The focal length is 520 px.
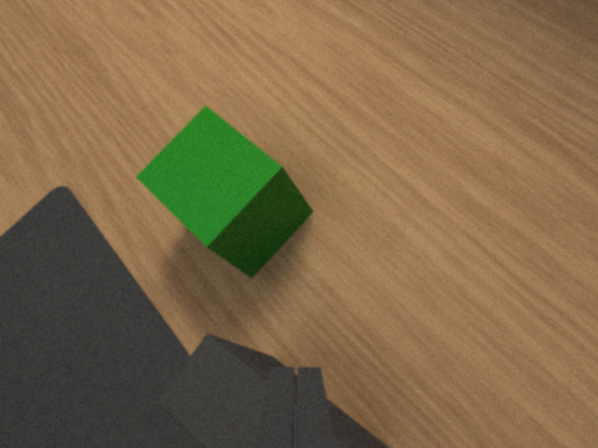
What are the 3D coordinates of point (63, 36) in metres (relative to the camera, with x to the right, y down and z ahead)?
(-0.203, -0.162, 0.453)

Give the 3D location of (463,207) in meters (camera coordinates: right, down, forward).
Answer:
(0.096, -0.010, 0.300)

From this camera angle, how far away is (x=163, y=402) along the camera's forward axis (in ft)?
0.714

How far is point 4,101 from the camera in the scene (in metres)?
0.445

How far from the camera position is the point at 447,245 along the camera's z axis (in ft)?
0.967

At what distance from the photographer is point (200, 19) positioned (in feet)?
1.359

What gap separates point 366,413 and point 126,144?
0.842 feet

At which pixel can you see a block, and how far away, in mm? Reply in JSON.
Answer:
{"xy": [227, 192], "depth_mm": 273}

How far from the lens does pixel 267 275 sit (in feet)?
1.050

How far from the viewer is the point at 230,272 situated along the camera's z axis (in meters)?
0.328

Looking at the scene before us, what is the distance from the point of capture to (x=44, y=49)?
17.88 inches

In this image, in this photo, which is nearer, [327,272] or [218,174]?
[218,174]

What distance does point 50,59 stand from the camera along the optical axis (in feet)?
1.467

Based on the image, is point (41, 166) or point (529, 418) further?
point (41, 166)

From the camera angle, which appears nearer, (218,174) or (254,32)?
(218,174)

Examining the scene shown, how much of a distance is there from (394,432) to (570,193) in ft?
0.534

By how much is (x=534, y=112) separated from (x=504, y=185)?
0.171 feet

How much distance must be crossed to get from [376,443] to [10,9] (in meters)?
0.494
